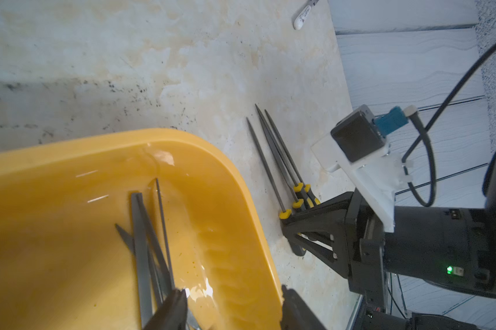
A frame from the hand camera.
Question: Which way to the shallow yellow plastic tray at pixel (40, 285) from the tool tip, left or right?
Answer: left

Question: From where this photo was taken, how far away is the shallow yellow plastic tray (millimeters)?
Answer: 95

